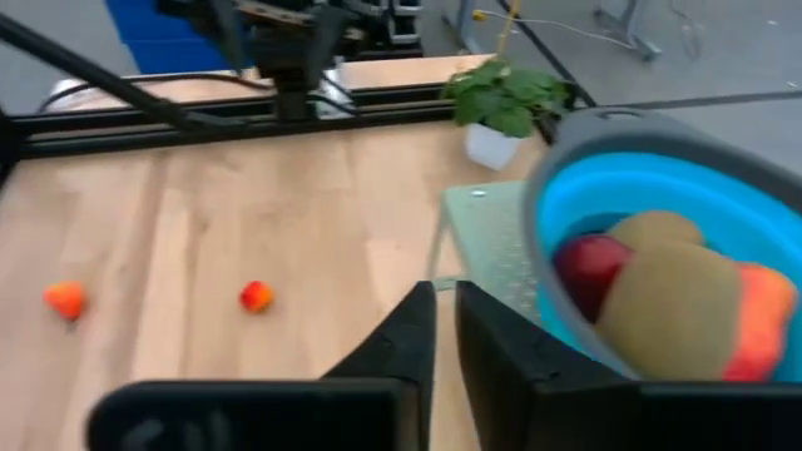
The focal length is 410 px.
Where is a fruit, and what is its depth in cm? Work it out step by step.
Location: (257, 293)
Edge pixels: (244, 308), (266, 286)
Size in the image = sqrt((266 - 244)**2 + (308 - 286)**2) = 31 px
Real size ~ 3.0 cm
Depth = focal length * real size / size in the image = 410 * 3.0 / 31 = 39.7 cm
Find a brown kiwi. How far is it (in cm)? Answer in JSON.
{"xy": [667, 325], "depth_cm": 16.3}
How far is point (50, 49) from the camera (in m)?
0.433
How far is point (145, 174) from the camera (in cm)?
51.8
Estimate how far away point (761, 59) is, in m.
2.583
